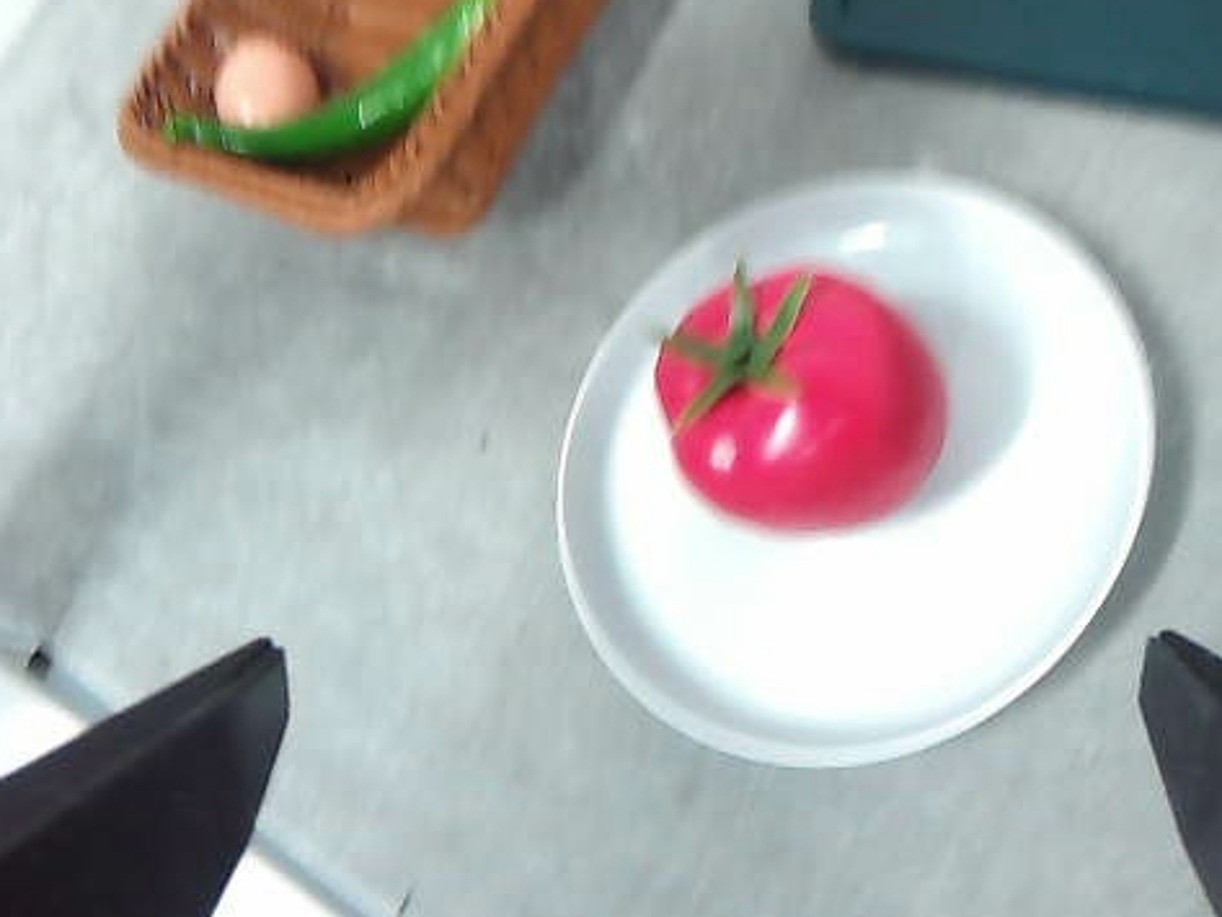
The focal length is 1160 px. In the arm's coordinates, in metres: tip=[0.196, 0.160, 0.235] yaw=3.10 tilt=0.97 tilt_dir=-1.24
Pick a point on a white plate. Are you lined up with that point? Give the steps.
White plate: pixel (856, 644)
Going straight down, the gripper lands at: (1114, 886)
Offset right in the picture ≈ -0.060 m
Offset up in the picture ≈ 0.066 m
Picture right, in the arm's axes = (cos(yaw), sin(yaw)) = (cos(3.10), sin(3.10)) = (-0.999, 0.042)
Picture up, in the arm's axes = (-sin(yaw), cos(yaw)) = (-0.042, -0.999)
Move = offset right × picture right + offset up × picture up = -0.060 × (-0.999, 0.042) + 0.066 × (-0.042, -0.999) = (0.057, -0.068) m
Target = tip + move = (0.196, 0.160) + (0.057, -0.068) = (0.253, 0.092) m
Length of the move = √(0.057² + (-0.068)²) = 0.089 m
Lined up (within 0.02 m)? 0.089 ≥ 0.02, so no
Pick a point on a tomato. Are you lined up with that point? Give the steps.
Tomato: pixel (799, 386)
Going straight down, the gripper lands at: (1114, 886)
Offset right in the picture ≈ -0.049 m
Offset up in the picture ≈ 0.116 m
Picture right, in the arm's axes = (cos(yaw), sin(yaw)) = (cos(3.10), sin(3.10)) = (-0.999, 0.042)
Picture up, in the arm's axes = (-sin(yaw), cos(yaw)) = (-0.042, -0.999)
Move = offset right × picture right + offset up × picture up = -0.049 × (-0.999, 0.042) + 0.116 × (-0.042, -0.999) = (0.044, -0.118) m
Target = tip + move = (0.196, 0.160) + (0.044, -0.118) = (0.240, 0.042) m
Length of the move = √(0.044² + (-0.118)²) = 0.126 m
Lined up (within 0.02 m)? 0.126 ≥ 0.02, so no
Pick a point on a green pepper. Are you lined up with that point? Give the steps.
Green pepper: pixel (368, 114)
Going straight down, the gripper lands at: (1114, 886)
Offset right in the picture ≈ -0.243 m
Offset up in the picture ≈ 0.301 m
Picture right, in the arm's axes = (cos(yaw), sin(yaw)) = (cos(3.10), sin(3.10)) = (-0.999, 0.042)
Picture up, in the arm's axes = (-sin(yaw), cos(yaw)) = (-0.042, -0.999)
Move = offset right × picture right + offset up × picture up = -0.243 × (-0.999, 0.042) + 0.301 × (-0.042, -0.999) = (0.230, -0.311) m
Target = tip + move = (0.196, 0.160) + (0.230, -0.311) = (0.426, -0.151) m
Length of the move = √(0.230² + (-0.311)²) = 0.387 m
Lined up (within 0.02 m)? 0.387 ≥ 0.02, so no
